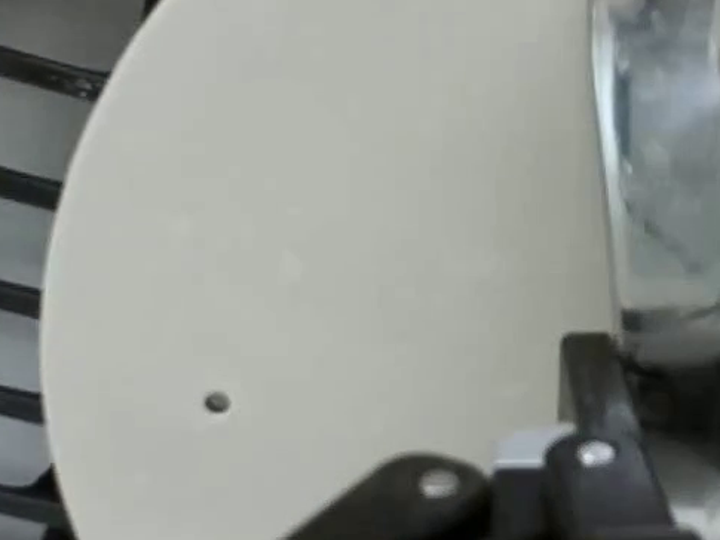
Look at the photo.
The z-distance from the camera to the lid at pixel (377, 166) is 0.176 m.
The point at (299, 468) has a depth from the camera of 0.189 m.
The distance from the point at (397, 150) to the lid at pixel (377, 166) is 0.004 m.
